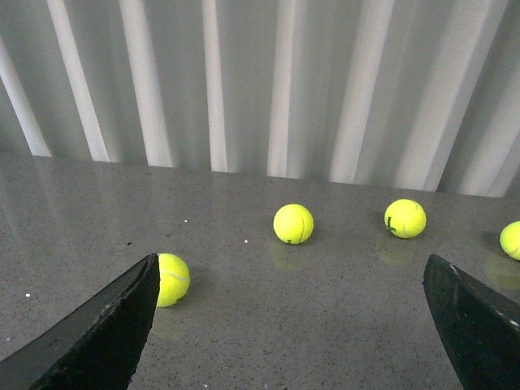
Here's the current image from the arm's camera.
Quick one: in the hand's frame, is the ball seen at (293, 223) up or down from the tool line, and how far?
down 22.7 cm
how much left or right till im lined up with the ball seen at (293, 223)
right 4.7 cm
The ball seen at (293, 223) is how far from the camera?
52.5 cm
